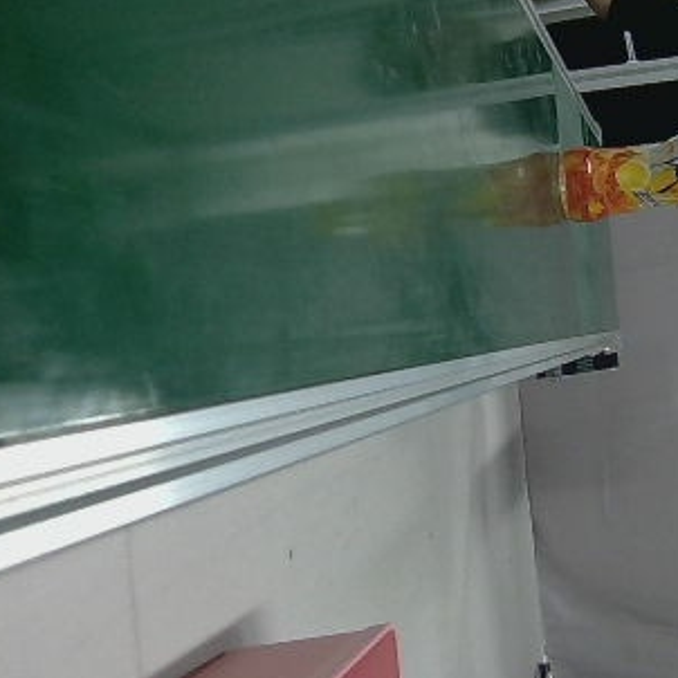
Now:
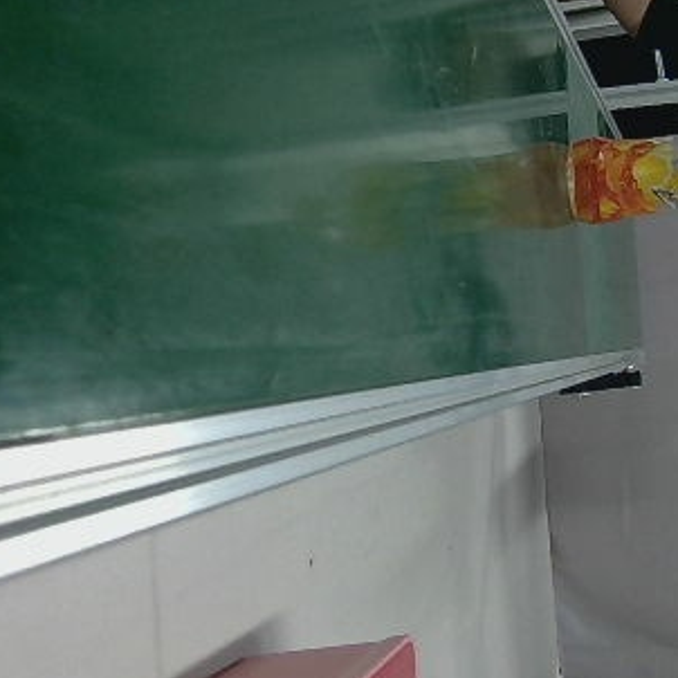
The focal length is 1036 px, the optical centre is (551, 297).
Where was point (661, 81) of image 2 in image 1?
[630, 63]
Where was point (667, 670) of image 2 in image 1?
[652, 648]
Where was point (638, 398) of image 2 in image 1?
[616, 379]
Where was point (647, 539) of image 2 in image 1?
[629, 520]
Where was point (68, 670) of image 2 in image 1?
[46, 670]
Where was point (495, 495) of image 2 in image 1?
[475, 480]
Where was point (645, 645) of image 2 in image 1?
[629, 624]
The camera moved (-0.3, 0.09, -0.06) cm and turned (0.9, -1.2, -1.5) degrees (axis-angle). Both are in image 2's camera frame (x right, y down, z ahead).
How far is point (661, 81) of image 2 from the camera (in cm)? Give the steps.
Match in image 1: (630, 63)
Lens distortion: small
With the camera's turn undone = (630, 63) rotated by (-0.9, 1.2, 1.5) degrees = (657, 82)
Shift in x = 657 - 661 = -4 px, too small to triangulate
Depth ~ 171.6 cm
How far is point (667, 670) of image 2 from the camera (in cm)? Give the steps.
Match in image 1: (652, 648)
Lens distortion: small
With the camera's turn undone = (652, 648) rotated by (-0.9, 1.2, 1.5) degrees = (665, 670)
Shift in x = 665 - 667 = -2 px, too small to triangulate
Depth ~ 166.3 cm
